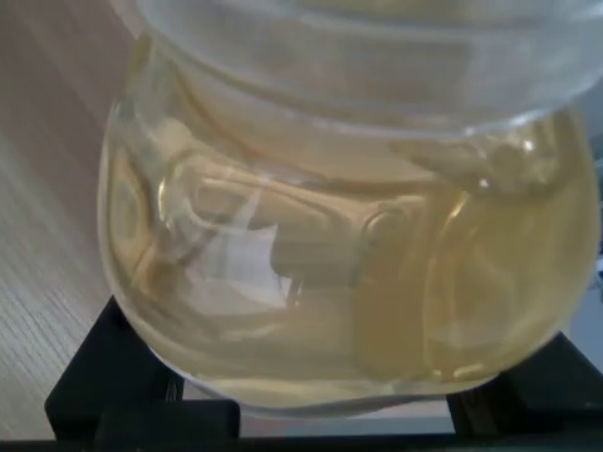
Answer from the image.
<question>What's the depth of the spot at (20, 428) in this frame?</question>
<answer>10.7in</answer>
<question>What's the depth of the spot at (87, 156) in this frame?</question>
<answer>15.1in</answer>
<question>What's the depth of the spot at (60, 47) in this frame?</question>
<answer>16.1in</answer>
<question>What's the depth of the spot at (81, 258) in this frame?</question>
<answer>13.6in</answer>
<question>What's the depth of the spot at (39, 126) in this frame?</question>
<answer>14.2in</answer>
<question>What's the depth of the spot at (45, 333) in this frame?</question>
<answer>12.0in</answer>
